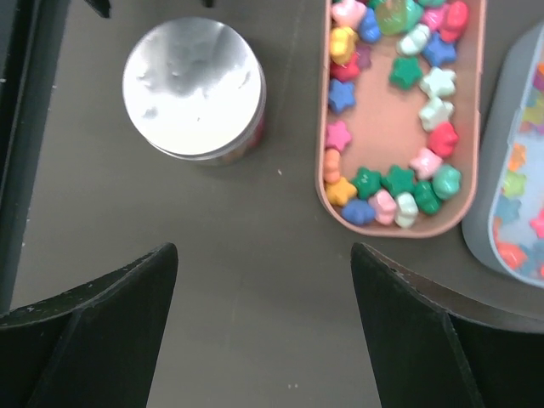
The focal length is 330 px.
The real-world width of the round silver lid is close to 80 mm.
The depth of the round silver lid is 193 mm.
